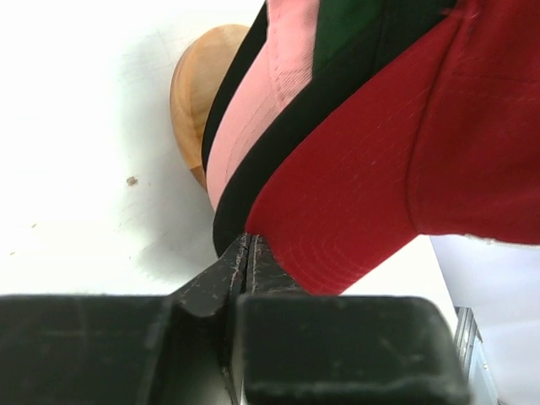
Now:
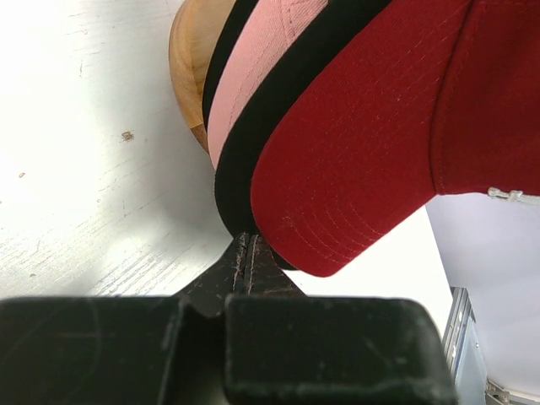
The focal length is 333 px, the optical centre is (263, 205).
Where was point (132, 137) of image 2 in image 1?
[136, 181]
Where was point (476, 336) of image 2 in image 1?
[483, 357]
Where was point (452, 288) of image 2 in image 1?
[457, 308]
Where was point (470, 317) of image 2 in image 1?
[476, 338]
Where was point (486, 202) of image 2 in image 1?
hidden
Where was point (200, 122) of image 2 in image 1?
[199, 163]
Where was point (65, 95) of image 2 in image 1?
[75, 147]
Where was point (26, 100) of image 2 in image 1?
[40, 155]
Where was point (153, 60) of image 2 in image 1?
[156, 107]
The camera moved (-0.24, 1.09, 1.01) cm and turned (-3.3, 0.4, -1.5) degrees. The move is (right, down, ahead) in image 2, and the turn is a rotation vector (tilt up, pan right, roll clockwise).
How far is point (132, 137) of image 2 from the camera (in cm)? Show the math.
In image 1: (136, 181)
Lens distortion: small
With the camera's turn undone = (136, 181) rotated by (3.3, -0.4, 1.5) degrees = (133, 158)
Parallax in y = 158 - 137 = 21 px
Pixels from centre = 158 - 205 = -47 px
Depth = (focal length * move down - pixels from centre * move ahead) / parallax = (333 * 1.09 - (-47) * 1.01) / 21 = (362.97 - (-47.47)) / 21 = 410.44 / 21 = 19.5 cm
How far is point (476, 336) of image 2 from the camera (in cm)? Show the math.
In image 1: (483, 357)
Lens distortion: small
With the camera's turn undone = (483, 357) rotated by (3.3, -0.4, 1.5) degrees = (471, 339)
Parallax in x = 471 - 476 = -5 px, too small to triangulate
Depth ~ 67.0 cm
